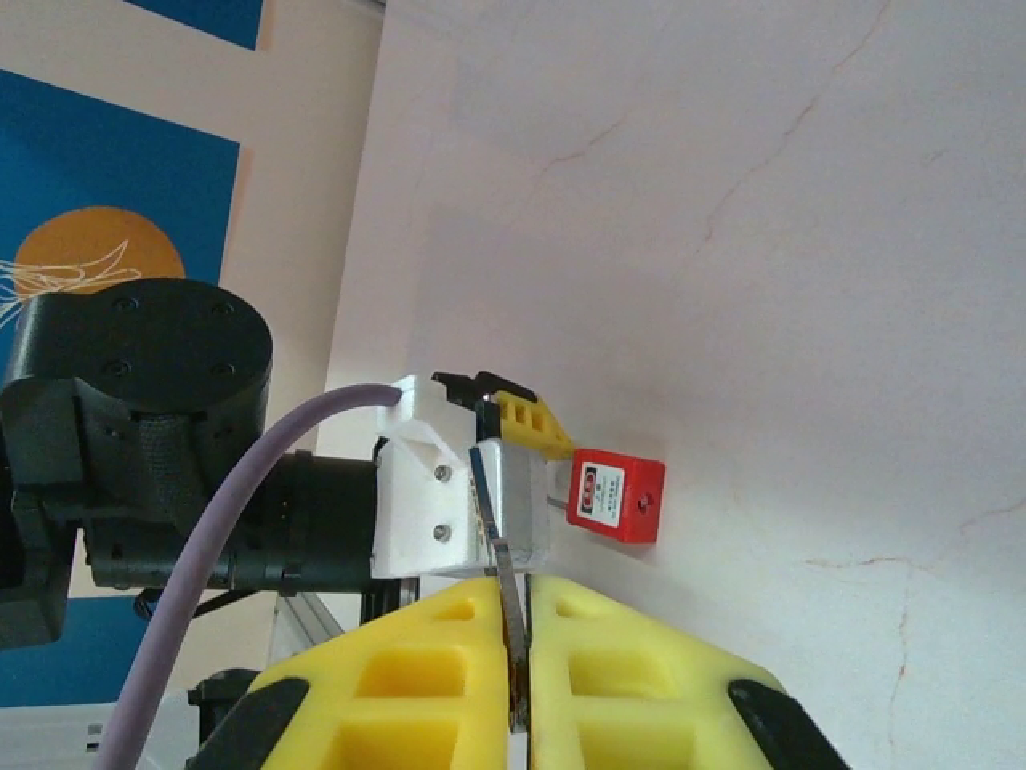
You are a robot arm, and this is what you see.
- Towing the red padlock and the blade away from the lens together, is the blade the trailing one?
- Yes
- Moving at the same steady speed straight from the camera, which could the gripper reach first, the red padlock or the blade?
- The blade
